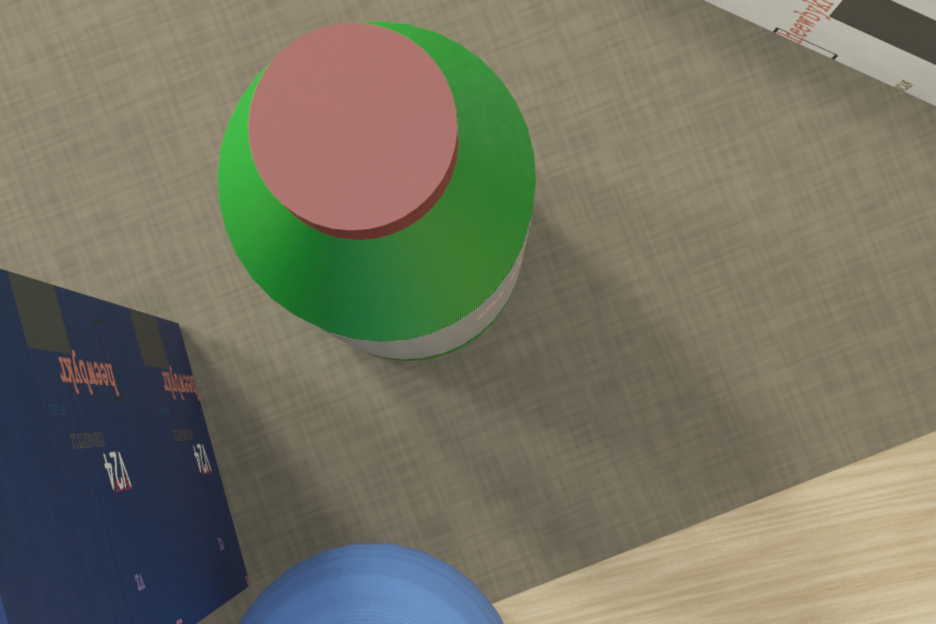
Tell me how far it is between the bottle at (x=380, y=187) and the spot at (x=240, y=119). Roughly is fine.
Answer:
around 5 cm
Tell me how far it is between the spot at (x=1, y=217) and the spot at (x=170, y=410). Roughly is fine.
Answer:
around 8 cm
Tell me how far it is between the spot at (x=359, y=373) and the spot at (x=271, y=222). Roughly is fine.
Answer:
around 14 cm
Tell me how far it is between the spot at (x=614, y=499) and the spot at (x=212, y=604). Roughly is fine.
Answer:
around 11 cm
